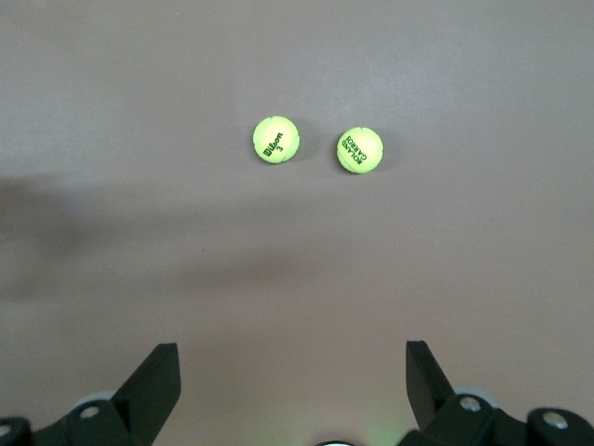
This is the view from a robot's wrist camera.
> up or down, end-effector frame, gripper line to the yellow-green tennis ball near (277, 139), how far
Up: 11.2cm.
> State the lateral offset of the yellow-green tennis ball near (277, 139) with respect to the gripper tips.
Left: 4.3cm.
